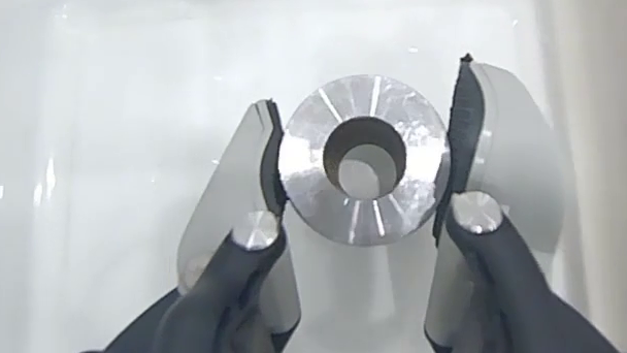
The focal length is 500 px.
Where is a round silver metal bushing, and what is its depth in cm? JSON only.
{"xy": [411, 188], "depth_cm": 10.6}
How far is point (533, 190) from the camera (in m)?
0.100
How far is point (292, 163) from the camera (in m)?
0.107
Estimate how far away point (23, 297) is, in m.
0.149
